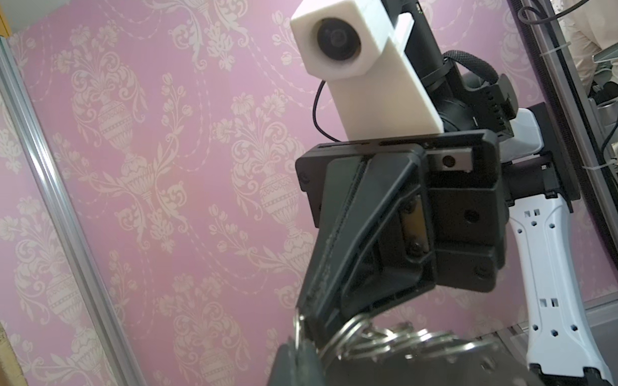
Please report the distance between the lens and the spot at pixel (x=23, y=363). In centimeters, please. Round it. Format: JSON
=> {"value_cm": 61}
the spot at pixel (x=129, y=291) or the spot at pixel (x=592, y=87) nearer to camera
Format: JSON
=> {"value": "spot at pixel (x=592, y=87)"}
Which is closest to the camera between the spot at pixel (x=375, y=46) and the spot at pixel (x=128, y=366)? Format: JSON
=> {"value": "spot at pixel (x=375, y=46)"}
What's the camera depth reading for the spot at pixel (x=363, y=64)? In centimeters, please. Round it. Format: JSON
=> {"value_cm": 14}
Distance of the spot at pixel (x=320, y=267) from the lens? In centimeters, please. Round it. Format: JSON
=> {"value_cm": 13}
